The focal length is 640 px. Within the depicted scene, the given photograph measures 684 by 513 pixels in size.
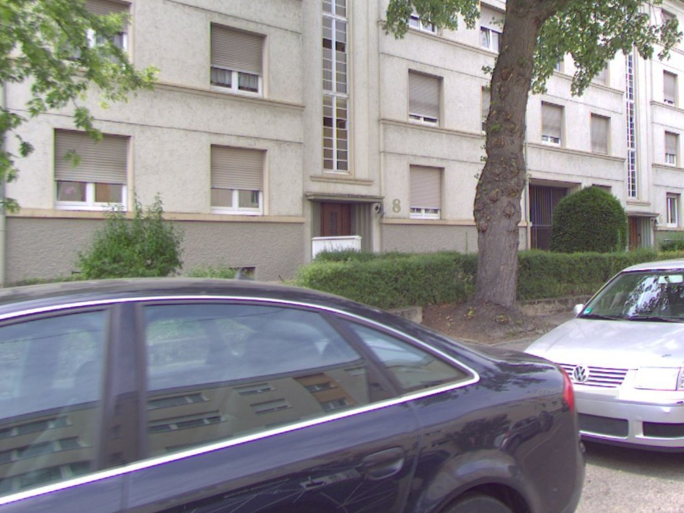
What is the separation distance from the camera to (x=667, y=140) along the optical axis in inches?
1196

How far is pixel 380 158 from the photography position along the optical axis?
19.5 m

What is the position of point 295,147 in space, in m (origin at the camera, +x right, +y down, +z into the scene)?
(-1.25, -2.91, 17.55)

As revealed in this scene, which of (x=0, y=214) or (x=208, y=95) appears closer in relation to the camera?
(x=0, y=214)

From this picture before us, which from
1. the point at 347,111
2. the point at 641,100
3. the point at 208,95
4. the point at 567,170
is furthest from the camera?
the point at 641,100

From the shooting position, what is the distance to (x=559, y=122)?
82.8ft

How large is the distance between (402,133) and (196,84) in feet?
22.5

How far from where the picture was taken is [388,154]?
64.1ft

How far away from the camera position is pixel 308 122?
1791 centimetres

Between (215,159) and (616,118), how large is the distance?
19417 mm

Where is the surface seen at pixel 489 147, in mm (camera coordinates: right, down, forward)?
(2503, -1780, 10566)

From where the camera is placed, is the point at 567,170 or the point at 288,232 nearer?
the point at 288,232

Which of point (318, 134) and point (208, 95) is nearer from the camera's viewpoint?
point (208, 95)

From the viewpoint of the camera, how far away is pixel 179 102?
1558cm

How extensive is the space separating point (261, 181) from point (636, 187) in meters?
20.4

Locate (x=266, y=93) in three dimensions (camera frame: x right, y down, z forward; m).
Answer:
(-2.01, -4.21, 17.06)

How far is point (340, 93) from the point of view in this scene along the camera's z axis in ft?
62.3

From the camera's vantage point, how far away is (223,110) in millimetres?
16268

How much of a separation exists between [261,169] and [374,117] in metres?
4.24

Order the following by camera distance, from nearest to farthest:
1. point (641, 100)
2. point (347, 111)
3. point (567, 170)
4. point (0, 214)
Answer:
point (0, 214) → point (347, 111) → point (567, 170) → point (641, 100)

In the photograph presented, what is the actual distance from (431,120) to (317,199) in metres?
5.37

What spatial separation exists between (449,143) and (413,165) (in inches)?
67.3

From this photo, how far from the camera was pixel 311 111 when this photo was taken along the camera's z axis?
1800cm
